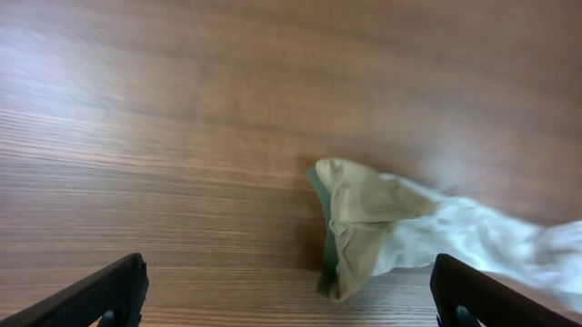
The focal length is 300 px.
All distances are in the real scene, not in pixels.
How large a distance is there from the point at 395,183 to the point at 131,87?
10.58 inches

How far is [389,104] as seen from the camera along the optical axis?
0.307m

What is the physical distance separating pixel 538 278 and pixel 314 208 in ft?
1.044

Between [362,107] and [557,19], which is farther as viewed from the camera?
[557,19]

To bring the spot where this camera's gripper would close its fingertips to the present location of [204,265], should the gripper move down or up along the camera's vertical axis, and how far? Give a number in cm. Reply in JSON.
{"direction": "down", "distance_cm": 6.0}

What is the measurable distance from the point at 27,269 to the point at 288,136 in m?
0.244

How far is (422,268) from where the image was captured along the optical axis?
0.328 metres

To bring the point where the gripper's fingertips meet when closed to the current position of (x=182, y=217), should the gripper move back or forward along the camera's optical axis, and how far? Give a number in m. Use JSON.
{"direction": "forward", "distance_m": 0.168}

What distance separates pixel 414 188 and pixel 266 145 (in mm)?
167

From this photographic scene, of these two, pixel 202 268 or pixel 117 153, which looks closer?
pixel 117 153

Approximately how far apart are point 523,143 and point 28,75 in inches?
19.90

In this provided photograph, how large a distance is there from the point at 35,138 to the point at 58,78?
0.052m

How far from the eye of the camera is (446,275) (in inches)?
3.43

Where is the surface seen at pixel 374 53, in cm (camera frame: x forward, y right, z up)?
(30.0, 8.4, 11.4)

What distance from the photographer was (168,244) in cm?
26.2

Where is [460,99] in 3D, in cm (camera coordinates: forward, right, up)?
(32.8, 18.9, 7.3)

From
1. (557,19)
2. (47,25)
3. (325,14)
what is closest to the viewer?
(47,25)

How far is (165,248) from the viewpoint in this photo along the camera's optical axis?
0.262m

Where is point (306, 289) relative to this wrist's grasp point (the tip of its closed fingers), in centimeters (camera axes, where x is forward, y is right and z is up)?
(20.1, 1.6, -9.2)

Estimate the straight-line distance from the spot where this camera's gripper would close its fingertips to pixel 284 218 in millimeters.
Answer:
192

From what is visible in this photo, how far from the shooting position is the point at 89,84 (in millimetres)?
241

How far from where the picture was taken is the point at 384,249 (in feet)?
1.011

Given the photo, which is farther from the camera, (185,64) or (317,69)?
(317,69)

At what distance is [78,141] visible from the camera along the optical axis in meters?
0.241

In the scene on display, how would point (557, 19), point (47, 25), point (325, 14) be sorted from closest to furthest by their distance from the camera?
1. point (47, 25)
2. point (325, 14)
3. point (557, 19)

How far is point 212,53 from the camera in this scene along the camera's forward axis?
26.3cm

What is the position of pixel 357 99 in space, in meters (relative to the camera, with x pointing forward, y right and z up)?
(0.298, 0.067, 0.066)
